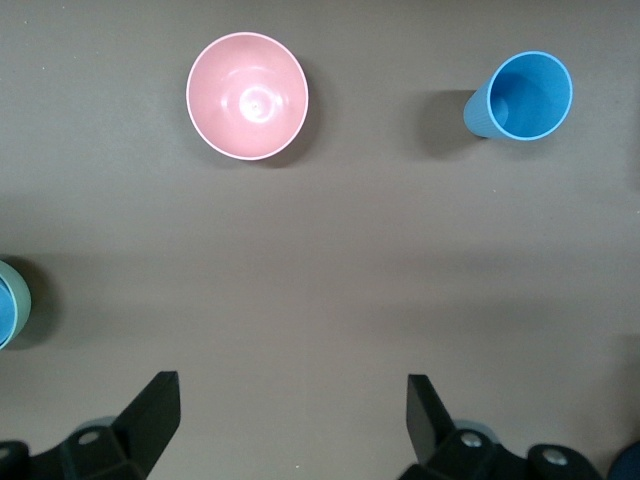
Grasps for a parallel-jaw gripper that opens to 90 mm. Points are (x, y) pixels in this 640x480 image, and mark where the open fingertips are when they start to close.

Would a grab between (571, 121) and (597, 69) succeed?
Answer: No

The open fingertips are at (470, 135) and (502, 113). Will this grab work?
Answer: Yes

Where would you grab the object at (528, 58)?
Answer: [[507, 57], [509, 146]]

